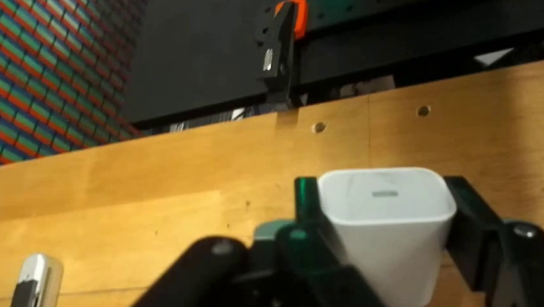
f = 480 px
Q: Looking at this photo, is the point at x=180, y=120 farther from the camera than the point at x=538, y=61?
A: Yes
Q: Which is closer to where the photo was taken from, the point at x=478, y=81 or the point at x=227, y=1?
A: The point at x=478, y=81
Q: Which one is less deep in the scene, the point at x=429, y=86 or the point at x=148, y=49?
A: The point at x=429, y=86
Q: Estimate the camera's range to the point at x=470, y=84. I need it in m.
A: About 0.341 m
Q: Report the point-to-point distance between the point at x=227, y=1 and the point at x=180, y=120. I need it in m.
A: About 0.137 m
